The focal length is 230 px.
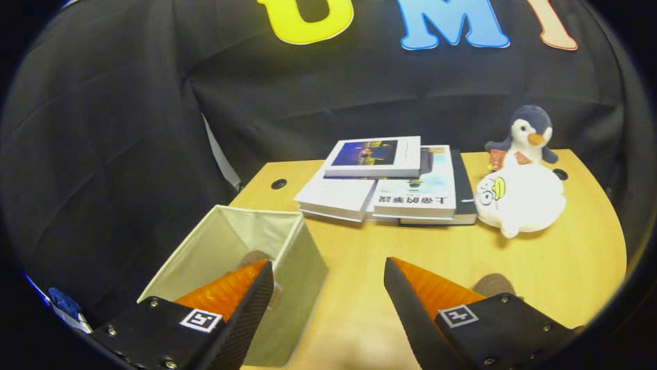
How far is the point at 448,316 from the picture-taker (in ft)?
0.21

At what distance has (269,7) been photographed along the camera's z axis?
1.712ft

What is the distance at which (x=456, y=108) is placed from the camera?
1.982 feet

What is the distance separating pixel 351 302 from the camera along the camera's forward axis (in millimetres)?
340

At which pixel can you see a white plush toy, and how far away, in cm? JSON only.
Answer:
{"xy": [520, 199], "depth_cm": 29.6}

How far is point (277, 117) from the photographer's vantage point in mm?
831

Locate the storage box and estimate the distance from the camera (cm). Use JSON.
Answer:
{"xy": [239, 243], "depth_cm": 43.8}

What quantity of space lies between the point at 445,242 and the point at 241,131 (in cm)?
89.9

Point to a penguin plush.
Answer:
(530, 133)

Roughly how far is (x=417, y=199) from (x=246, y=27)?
843 millimetres

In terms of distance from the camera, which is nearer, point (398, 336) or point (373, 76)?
point (398, 336)

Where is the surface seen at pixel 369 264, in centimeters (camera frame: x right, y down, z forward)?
(7.5, 17.0, 39.7)

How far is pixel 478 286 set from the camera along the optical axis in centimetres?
25.6

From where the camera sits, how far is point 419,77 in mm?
585

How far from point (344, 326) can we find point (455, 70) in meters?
0.78

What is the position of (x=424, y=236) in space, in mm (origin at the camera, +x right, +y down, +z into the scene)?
(188, 118, 410)

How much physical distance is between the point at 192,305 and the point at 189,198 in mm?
981

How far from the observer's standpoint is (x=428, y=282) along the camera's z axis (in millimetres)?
103

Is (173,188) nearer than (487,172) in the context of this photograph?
No

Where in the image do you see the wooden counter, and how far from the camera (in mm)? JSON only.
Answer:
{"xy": [503, 263], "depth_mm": 292}

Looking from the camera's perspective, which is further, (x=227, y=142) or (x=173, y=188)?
(x=227, y=142)
